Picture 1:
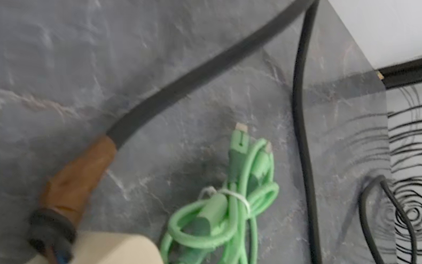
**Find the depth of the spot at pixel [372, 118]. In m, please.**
0.509 m

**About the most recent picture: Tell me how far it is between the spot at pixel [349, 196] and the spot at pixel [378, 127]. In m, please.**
0.202 m

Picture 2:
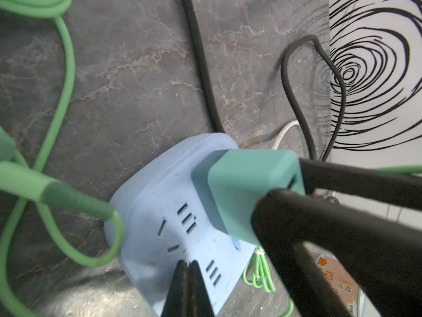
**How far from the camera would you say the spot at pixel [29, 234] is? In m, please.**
0.072 m

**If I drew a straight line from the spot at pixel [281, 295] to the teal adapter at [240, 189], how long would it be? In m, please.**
0.252 m

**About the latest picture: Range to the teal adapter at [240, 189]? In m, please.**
0.079 m

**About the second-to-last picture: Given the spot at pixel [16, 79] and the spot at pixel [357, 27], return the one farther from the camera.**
the spot at pixel [357, 27]

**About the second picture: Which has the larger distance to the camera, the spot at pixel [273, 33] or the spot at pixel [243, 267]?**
the spot at pixel [273, 33]

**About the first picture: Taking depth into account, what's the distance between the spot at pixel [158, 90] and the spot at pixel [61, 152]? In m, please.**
0.056 m

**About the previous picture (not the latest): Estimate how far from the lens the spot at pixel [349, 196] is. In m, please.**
0.379 m

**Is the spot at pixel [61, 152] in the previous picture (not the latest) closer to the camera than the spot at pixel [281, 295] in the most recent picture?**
yes

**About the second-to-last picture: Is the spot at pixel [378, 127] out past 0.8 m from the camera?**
no

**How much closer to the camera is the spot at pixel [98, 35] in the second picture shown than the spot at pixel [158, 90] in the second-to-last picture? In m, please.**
0.062 m

